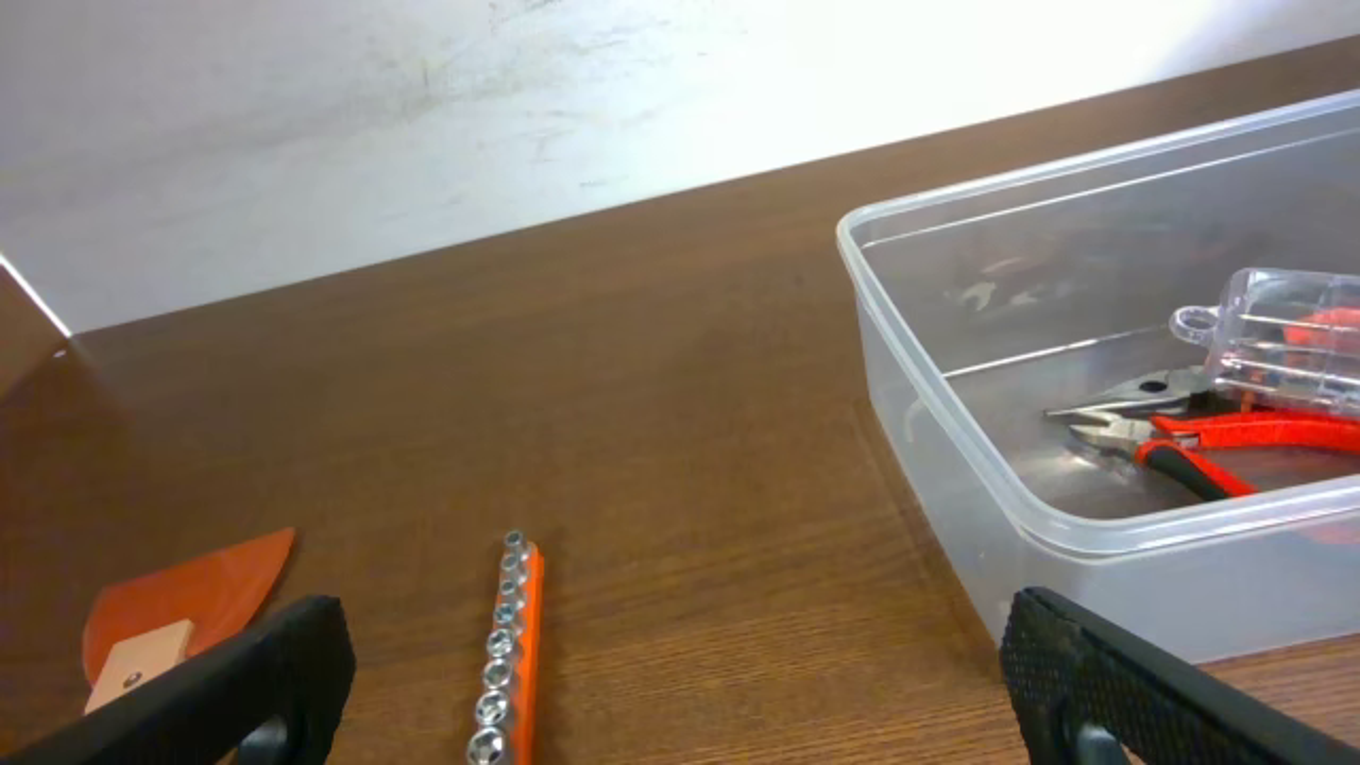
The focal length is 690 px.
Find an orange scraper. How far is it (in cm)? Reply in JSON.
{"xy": [209, 591], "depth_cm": 33.5}
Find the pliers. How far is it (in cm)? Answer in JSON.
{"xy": [1159, 438], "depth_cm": 28.1}
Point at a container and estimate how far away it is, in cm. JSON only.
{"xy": [1027, 268], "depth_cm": 31.6}
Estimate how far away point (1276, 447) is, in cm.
27.7
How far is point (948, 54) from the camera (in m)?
0.56
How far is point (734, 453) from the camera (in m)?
0.34
